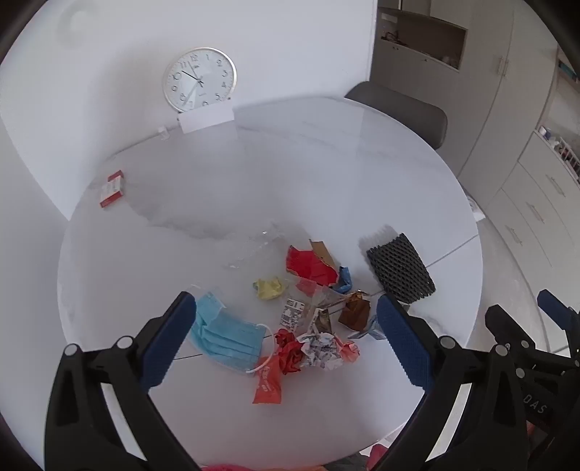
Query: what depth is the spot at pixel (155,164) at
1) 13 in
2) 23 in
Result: 2) 23 in
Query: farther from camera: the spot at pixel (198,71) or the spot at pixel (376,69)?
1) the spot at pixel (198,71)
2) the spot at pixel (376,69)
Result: 2) the spot at pixel (376,69)
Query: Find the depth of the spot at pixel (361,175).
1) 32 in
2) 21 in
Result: 2) 21 in
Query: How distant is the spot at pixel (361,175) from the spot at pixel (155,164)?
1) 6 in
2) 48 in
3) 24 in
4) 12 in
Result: 3) 24 in
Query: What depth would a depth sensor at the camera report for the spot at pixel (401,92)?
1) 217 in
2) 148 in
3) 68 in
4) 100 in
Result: 3) 68 in
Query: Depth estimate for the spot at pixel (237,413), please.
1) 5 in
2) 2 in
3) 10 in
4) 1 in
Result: 3) 10 in
